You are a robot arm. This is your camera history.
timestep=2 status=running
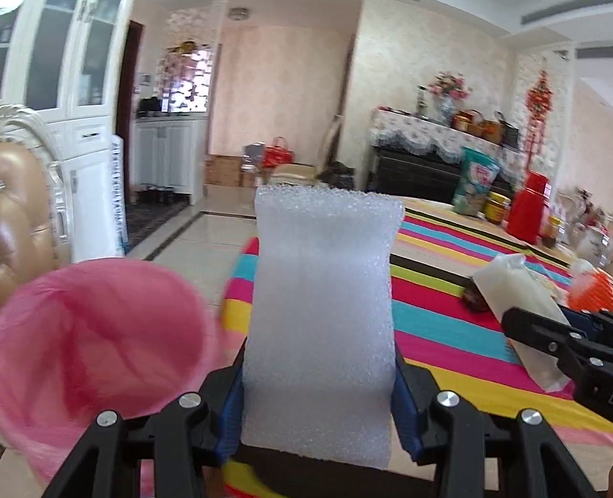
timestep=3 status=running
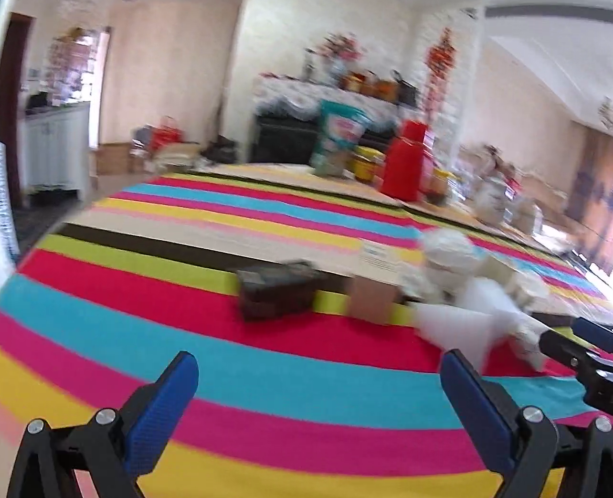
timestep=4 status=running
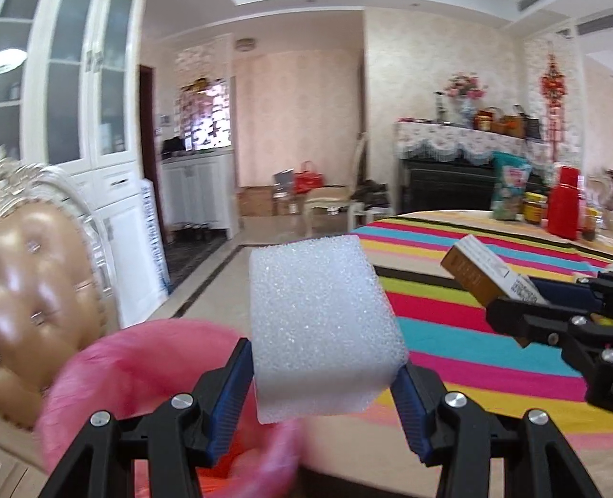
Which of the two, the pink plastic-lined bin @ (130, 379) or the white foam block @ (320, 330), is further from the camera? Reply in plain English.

The pink plastic-lined bin sits farther back.

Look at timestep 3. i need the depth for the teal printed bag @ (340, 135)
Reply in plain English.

It's roughly 78.5 cm from the lens.

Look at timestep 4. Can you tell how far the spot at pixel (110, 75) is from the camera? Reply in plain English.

I'd estimate 116.1 cm.

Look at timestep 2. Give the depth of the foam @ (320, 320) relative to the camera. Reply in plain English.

Looks like 9.9 cm.

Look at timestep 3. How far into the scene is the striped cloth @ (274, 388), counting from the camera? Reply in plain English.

20.2 cm from the camera.

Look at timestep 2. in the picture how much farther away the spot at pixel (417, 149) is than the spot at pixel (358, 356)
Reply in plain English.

That's about 220.0 cm.

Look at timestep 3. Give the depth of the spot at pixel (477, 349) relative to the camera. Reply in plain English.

The camera is 22.4 cm from the spot at pixel (477, 349).

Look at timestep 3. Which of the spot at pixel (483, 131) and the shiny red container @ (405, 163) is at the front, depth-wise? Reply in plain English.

the shiny red container @ (405, 163)

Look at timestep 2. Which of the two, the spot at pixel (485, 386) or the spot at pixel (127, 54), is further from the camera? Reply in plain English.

The farther one is the spot at pixel (127, 54).

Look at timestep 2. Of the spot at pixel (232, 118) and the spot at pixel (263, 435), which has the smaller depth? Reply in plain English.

The spot at pixel (263, 435).

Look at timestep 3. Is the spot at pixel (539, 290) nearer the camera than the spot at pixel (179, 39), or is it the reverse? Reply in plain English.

Going with the spot at pixel (539, 290).

